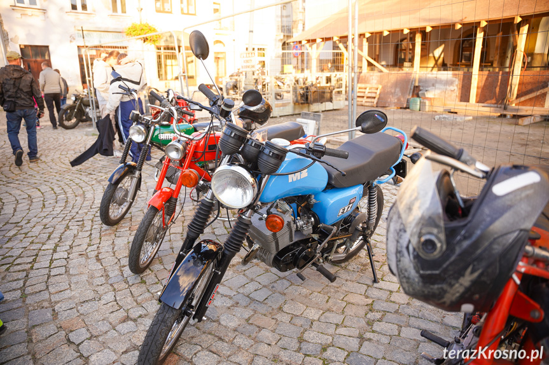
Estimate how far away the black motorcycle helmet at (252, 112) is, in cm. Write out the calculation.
Edge pixels: (238, 110), (272, 110)
Actual size ≈ 20.9 cm
Size in the image = 272 - 238 = 34 px
Focal length ≈ 380 px
Distance from the camera = focal length * actual size / size in the image = 380 * 20.9 / 34 = 233.6 cm
